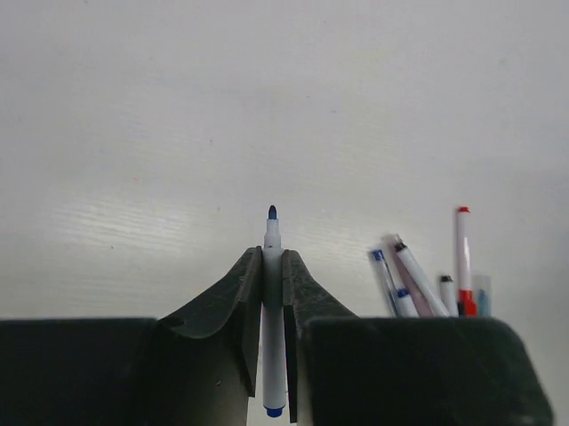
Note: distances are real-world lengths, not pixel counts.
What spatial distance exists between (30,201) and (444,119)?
33.0cm

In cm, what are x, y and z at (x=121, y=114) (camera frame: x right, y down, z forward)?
(-11.8, -7.4, 24.7)

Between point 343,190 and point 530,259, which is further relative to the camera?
point 530,259

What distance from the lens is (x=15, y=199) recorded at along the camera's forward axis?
22.6 centimetres

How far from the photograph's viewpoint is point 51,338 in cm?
3.3

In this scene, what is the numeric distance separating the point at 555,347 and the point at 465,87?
24.9 cm

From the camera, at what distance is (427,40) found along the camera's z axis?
31.4cm

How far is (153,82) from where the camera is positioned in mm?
255

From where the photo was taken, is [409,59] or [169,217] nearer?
[169,217]

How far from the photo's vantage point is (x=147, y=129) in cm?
25.0

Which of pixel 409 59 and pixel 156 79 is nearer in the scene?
pixel 156 79

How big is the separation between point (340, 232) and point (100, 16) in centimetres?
24.1

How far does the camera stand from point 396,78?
11.89 inches

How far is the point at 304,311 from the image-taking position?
81mm

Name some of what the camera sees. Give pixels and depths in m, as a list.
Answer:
- white pen (272,319): 0.139 m

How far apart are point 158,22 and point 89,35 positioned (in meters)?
0.050

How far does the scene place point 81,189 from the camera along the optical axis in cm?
23.6

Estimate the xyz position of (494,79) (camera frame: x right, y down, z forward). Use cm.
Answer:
(19.7, -13.2, 32.6)
